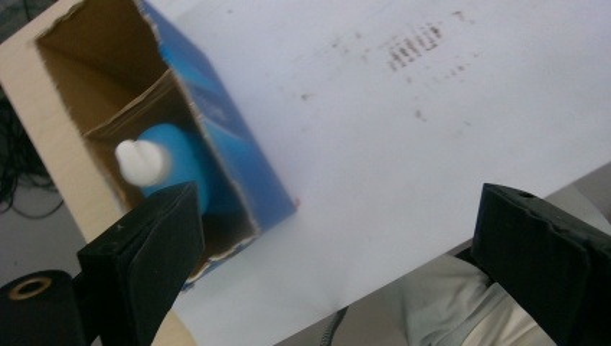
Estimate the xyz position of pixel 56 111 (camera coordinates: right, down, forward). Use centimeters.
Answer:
(-37.8, -9.3, 47.2)

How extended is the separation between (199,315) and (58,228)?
117.4 centimetres

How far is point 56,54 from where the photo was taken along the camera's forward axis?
0.29 metres

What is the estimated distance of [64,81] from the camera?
0.27m

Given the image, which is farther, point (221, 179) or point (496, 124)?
point (496, 124)

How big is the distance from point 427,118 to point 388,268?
0.19 meters

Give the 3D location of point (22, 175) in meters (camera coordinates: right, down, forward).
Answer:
(-1.147, 0.011, 1.259)

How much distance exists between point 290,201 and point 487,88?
277 millimetres

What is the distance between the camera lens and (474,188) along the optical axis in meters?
0.38

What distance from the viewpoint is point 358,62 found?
1.292 feet

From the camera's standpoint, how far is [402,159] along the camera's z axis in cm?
38.7

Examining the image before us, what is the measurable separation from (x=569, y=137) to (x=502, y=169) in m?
0.08

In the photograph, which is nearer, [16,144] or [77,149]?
[77,149]

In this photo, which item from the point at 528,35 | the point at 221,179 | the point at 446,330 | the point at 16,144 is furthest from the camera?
the point at 16,144

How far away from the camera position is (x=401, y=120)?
1.270 ft

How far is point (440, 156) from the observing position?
381 mm

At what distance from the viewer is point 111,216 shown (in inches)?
18.17
